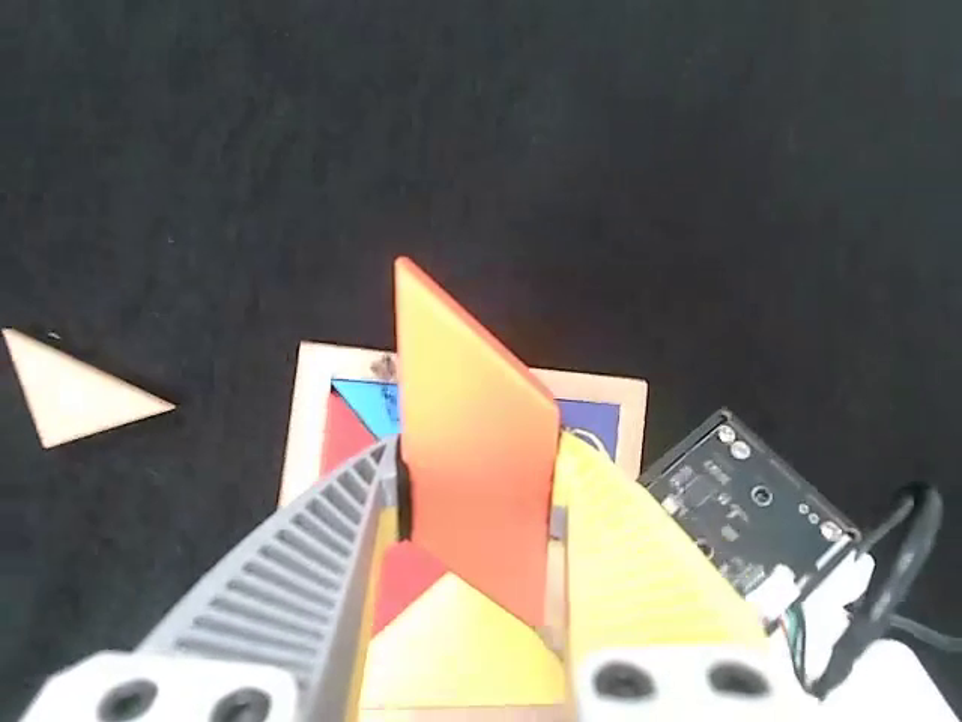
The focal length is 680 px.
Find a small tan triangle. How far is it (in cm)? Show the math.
Pixel: (75, 402)
Edges: (52, 446), (89, 365)
Apparent size = √((89 − 52)² + (446 − 365)²) = 89 px
Physical size ≈ 2.5 cm
Depth = focal length × physical size / apparent size = 680 × 2.5 / 89 = 19.1 cm
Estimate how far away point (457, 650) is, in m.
0.224
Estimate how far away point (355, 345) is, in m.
0.221
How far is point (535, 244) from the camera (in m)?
0.237
